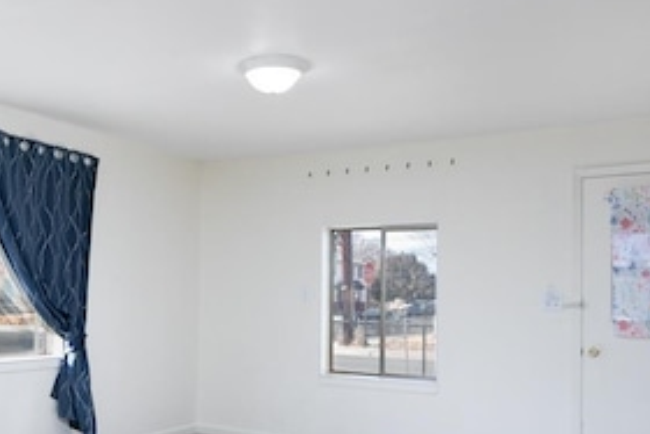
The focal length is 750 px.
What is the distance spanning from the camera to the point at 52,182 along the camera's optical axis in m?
4.82

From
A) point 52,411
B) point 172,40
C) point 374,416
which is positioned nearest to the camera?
point 172,40

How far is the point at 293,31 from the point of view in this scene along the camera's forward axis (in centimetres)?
341

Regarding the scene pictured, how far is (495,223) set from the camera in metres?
5.57

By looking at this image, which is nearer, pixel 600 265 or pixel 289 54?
pixel 289 54

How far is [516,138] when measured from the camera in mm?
5594

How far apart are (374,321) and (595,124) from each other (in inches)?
79.3

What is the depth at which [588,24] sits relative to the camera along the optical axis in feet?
11.6

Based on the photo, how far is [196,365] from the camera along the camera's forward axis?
21.1 ft

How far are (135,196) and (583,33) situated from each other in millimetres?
3363

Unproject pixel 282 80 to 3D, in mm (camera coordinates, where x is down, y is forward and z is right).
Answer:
(-671, 3796, -233)

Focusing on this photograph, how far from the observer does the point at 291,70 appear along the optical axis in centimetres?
378

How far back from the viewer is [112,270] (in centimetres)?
543

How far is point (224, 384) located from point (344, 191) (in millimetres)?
1934

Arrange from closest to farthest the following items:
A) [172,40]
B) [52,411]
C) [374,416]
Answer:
1. [172,40]
2. [52,411]
3. [374,416]

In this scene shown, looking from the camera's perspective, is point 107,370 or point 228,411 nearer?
point 107,370

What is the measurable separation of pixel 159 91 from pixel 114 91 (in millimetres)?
257

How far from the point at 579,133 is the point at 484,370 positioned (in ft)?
5.56

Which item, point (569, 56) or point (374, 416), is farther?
point (374, 416)

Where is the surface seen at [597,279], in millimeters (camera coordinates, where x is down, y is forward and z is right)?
(424, 5264, 1694)

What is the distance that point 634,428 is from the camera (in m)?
5.07

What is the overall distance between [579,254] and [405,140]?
1412 millimetres

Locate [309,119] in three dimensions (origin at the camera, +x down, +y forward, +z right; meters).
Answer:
(-0.63, 5.06, -0.13)
